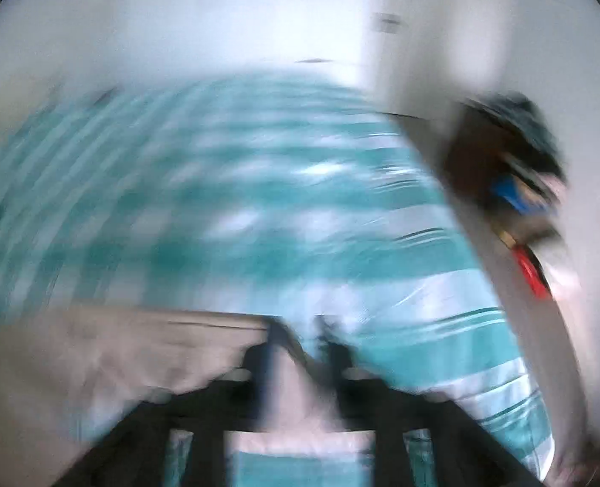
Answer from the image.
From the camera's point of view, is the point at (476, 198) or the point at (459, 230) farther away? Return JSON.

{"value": "point at (476, 198)"}

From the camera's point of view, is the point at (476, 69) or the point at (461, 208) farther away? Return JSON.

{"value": "point at (476, 69)"}

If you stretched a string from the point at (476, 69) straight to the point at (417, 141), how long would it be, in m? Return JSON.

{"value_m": 1.13}

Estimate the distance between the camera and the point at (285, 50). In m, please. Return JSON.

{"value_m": 1.57}

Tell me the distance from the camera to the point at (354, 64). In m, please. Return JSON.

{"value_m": 1.71}

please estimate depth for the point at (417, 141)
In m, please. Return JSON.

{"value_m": 1.77}

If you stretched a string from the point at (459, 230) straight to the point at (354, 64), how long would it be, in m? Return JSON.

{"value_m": 1.92}

